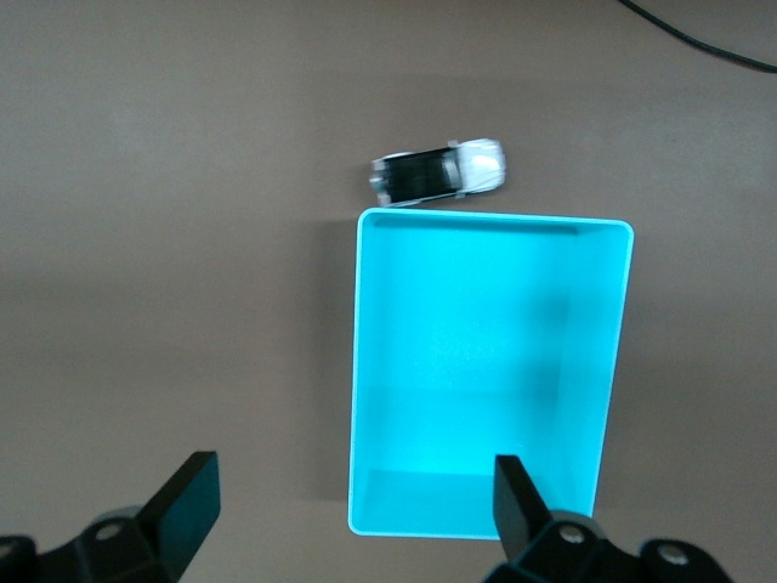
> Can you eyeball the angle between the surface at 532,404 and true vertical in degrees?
89°.
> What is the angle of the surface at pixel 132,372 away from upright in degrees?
90°.
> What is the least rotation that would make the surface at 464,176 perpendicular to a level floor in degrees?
88°.
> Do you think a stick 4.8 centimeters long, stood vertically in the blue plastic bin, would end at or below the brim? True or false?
True.
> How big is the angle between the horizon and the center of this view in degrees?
81°.
